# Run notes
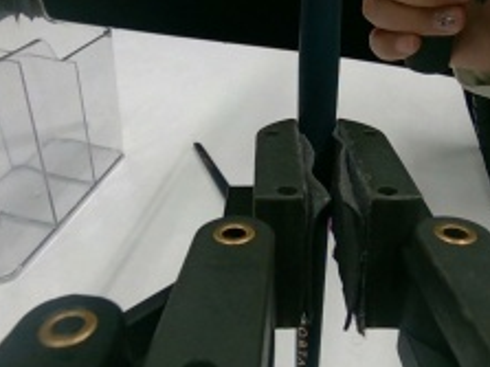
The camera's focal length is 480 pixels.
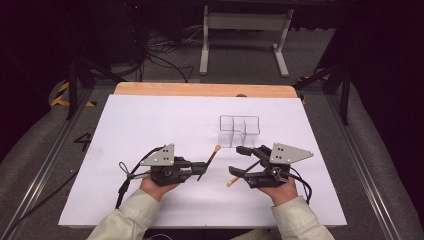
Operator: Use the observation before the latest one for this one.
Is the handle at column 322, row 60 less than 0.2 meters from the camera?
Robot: Yes
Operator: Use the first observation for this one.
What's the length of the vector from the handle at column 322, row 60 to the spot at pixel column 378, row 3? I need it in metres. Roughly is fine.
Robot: 0.15 meters
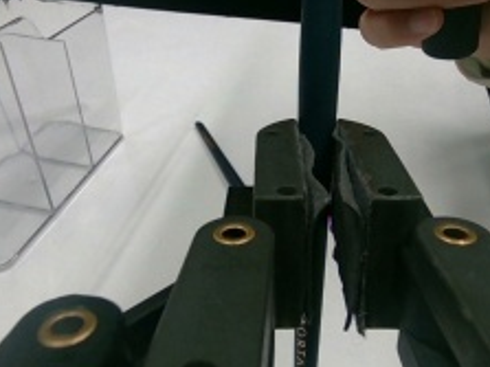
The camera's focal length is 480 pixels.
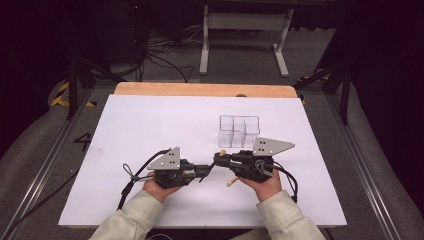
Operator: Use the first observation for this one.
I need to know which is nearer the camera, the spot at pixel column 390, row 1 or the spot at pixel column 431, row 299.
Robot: The spot at pixel column 431, row 299
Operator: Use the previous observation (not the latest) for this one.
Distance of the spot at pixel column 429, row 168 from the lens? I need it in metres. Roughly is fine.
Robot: 0.30 meters
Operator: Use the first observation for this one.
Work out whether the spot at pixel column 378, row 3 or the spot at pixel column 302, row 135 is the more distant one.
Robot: The spot at pixel column 378, row 3
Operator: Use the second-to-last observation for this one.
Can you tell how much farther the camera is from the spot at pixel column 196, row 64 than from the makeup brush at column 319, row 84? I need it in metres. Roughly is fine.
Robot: 0.33 meters
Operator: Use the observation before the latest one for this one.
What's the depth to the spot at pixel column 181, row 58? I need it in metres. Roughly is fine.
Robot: 0.43 meters
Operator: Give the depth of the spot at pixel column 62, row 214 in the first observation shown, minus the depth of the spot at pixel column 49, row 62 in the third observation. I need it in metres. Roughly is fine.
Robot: 0.04 meters
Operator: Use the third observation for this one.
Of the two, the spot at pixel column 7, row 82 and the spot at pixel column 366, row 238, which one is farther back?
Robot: The spot at pixel column 7, row 82
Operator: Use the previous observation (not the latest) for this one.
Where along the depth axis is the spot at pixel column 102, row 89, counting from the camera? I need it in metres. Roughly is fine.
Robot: 0.29 meters
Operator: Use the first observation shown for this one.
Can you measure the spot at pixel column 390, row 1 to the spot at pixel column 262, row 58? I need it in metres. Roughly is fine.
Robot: 0.30 meters
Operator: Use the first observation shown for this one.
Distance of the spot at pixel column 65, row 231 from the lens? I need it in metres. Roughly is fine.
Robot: 0.27 meters
